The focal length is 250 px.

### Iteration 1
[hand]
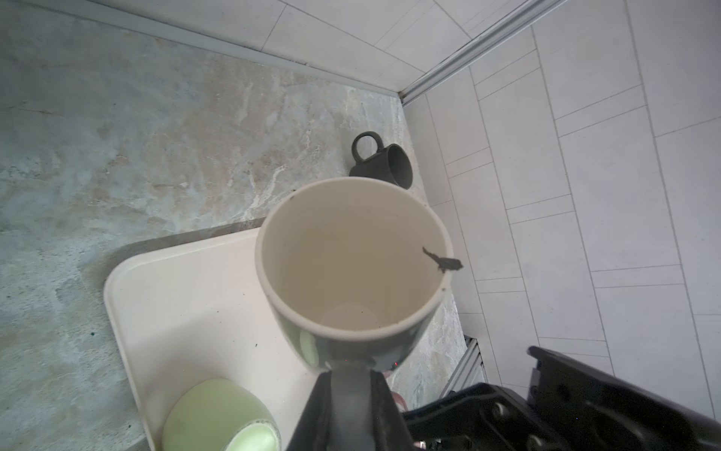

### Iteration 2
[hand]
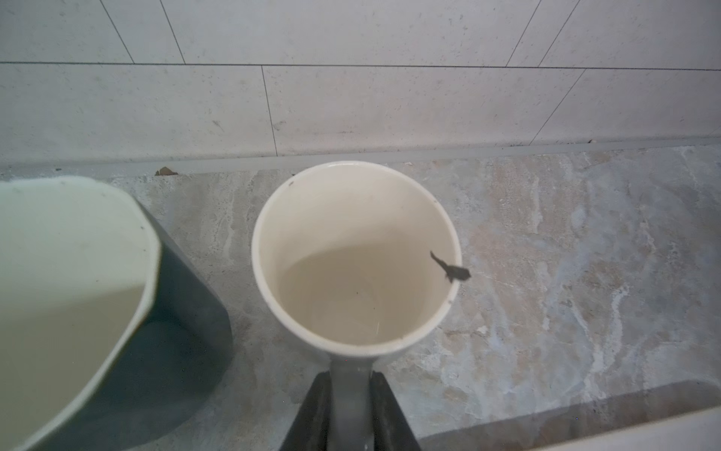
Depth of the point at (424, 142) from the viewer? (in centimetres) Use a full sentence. The range from the camera to the point at (424, 142) is 31.2 cm.
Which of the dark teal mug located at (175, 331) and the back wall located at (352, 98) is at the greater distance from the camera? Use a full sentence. Comparing the back wall located at (352, 98) and the dark teal mug located at (175, 331), the more distant object is the back wall.
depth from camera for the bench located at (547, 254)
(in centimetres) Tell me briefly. The depth of the bench located at (547, 254) is 23.1 cm.
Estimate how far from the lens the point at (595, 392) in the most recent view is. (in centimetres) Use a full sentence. The z-distance from the camera to the point at (595, 392) in the most recent view is 17.6 cm.
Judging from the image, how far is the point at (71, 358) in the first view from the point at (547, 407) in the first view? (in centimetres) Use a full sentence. Measured point to point, the point at (71, 358) in the first view and the point at (547, 407) in the first view are 34.5 cm apart.
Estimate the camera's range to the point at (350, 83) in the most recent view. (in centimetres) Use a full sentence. From where the picture was taken, the point at (350, 83) in the most recent view is about 24.0 cm away.
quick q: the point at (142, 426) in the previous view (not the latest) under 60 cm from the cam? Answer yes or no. Yes.
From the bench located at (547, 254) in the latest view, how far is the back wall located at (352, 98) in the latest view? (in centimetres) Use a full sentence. A string stretched from the bench located at (547, 254) in the latest view to the back wall located at (352, 98) in the latest view would measure 23.2 cm.
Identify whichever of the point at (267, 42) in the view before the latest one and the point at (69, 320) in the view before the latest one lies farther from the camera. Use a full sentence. Between the point at (267, 42) in the view before the latest one and the point at (69, 320) in the view before the latest one, the one lying at greater depth is the point at (267, 42) in the view before the latest one.
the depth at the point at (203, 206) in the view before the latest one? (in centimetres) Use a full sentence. Judging by eye, the point at (203, 206) in the view before the latest one is 31.0 cm from the camera.
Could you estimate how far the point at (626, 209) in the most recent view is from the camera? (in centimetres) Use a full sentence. The distance between the lens and the point at (626, 209) in the most recent view is 26.8 cm.
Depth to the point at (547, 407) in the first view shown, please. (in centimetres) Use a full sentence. The distance from the camera to the point at (547, 407) in the first view shown comes out to 11.0 cm.
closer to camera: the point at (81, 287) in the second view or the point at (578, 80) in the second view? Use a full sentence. When the point at (81, 287) in the second view and the point at (578, 80) in the second view are compared by distance to the camera, the closer is the point at (81, 287) in the second view.
